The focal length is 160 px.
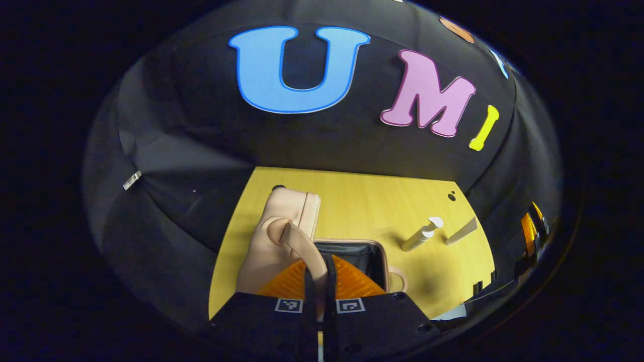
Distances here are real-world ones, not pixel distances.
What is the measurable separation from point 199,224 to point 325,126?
73.0cm

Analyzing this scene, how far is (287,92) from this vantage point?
338mm

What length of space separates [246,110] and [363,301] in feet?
1.66

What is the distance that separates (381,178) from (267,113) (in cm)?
56.2

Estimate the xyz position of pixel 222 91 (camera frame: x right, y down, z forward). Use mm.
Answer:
(-279, -284, 301)

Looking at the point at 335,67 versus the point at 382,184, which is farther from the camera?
the point at 382,184

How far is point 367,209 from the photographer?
0.58 m

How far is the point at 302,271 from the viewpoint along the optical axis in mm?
107

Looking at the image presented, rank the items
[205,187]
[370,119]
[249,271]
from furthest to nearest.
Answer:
[205,187], [370,119], [249,271]

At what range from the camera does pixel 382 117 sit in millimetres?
429

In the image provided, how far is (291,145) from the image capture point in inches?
21.30

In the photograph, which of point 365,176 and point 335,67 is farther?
point 365,176

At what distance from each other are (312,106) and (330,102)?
0.05 m

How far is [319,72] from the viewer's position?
29.3 centimetres

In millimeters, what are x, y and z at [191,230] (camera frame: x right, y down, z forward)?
(-608, 238, 519)

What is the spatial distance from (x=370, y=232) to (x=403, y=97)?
19.32 inches

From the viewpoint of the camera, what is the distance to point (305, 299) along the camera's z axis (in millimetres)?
71

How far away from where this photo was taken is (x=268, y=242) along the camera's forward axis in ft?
0.53

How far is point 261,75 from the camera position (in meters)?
0.28

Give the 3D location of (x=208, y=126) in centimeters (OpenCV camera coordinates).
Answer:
(-39.3, -21.8, 40.6)

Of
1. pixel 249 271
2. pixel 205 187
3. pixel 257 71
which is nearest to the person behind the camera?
pixel 249 271

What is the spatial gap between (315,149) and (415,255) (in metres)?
0.55

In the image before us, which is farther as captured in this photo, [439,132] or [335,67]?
[439,132]
